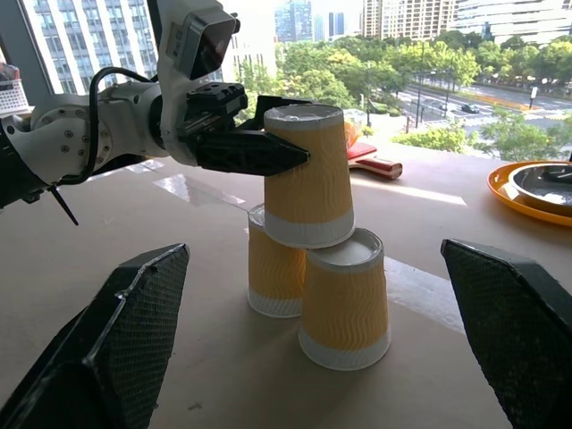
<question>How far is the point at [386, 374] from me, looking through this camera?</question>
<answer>It's roughly 24.8 cm from the lens.</answer>
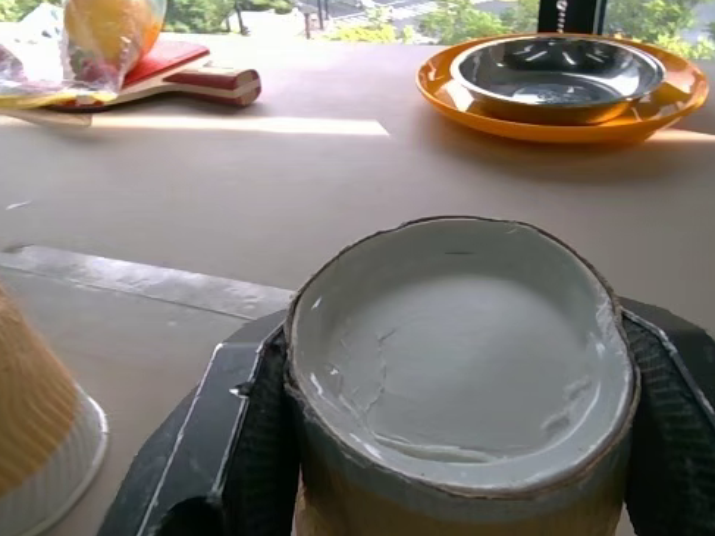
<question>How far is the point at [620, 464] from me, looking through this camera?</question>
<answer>It's roughly 7.1 cm from the lens.</answer>
